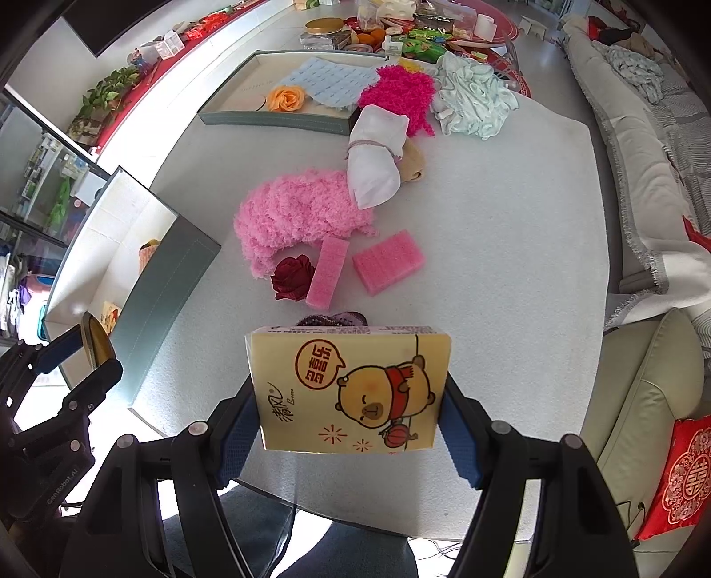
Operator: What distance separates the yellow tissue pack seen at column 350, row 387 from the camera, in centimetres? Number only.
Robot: 9.5
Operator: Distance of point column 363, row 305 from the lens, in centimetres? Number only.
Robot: 29.3
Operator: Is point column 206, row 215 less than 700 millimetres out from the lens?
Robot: Yep
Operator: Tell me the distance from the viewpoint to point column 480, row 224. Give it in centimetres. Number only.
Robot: 29.9
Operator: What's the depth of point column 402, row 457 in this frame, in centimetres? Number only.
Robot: 26.1
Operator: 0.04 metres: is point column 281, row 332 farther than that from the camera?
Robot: Yep
